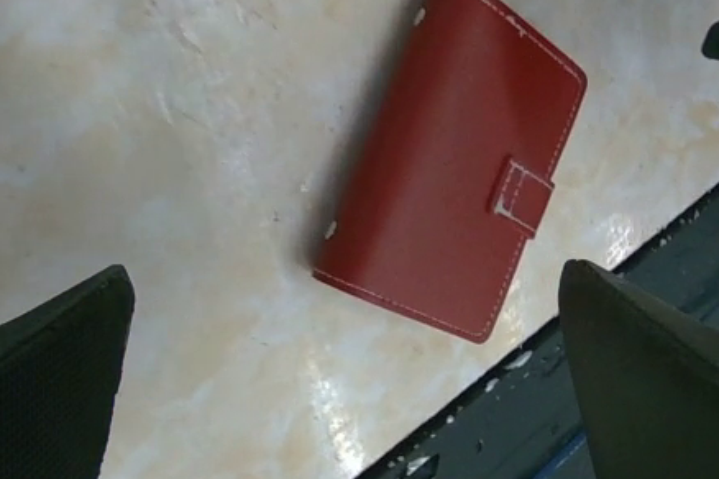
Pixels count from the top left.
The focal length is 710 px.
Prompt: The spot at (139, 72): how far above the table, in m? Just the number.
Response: 0.000

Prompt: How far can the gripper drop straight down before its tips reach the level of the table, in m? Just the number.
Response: 0.069

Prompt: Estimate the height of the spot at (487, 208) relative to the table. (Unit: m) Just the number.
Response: 0.024

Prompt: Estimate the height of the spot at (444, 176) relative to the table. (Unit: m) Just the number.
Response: 0.023

